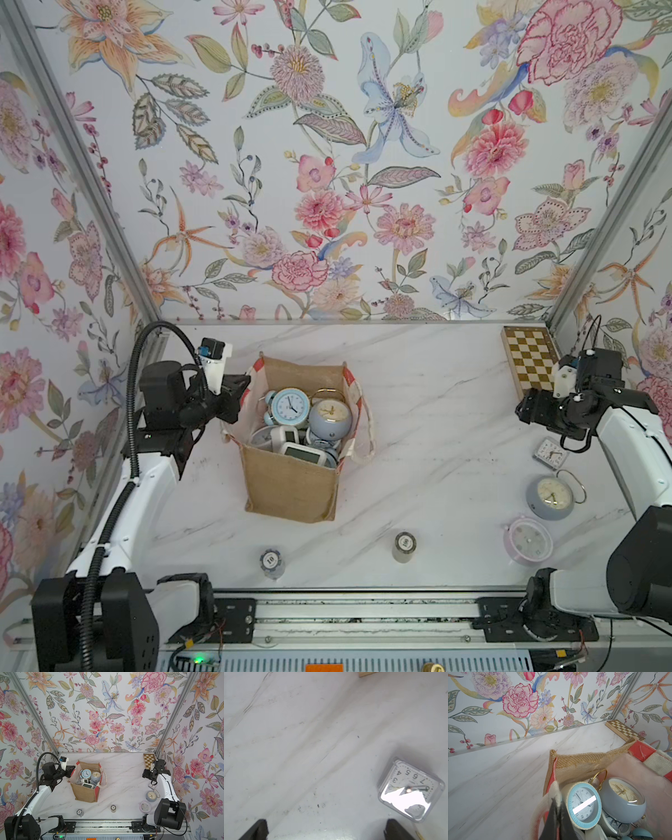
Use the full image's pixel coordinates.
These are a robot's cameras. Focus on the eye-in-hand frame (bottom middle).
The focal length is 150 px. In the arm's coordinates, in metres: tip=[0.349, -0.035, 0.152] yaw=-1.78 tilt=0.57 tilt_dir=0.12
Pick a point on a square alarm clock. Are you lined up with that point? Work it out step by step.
Square alarm clock: pixel (411, 789)
Going straight down, the gripper lands at: (345, 785)
Offset right in the picture ≈ 0.082 m
Offset up in the picture ≈ 0.004 m
Picture right, in the arm's axes = (cos(yaw), sin(yaw)) = (cos(-1.78), sin(-1.78)) = (-0.208, -0.978)
Picture up, in the arm's axes = (-sin(yaw), cos(yaw)) = (0.978, -0.208)
Move = offset right × picture right + offset up × picture up = 0.082 × (-0.208, -0.978) + 0.004 × (0.978, -0.208) = (-0.013, -0.081) m
New position = tip + move = (0.349, -0.035) + (-0.013, -0.081) = (0.336, -0.116) m
Length of the move = √((-0.013)² + (-0.081)²) = 0.082 m
Lined up (within 0.02 m)? 0.082 ≥ 0.02, so no
